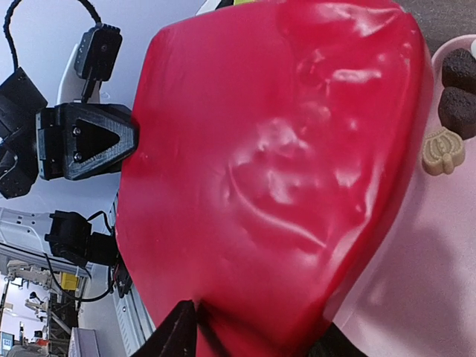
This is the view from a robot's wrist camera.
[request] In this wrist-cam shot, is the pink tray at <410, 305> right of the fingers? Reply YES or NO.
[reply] YES.
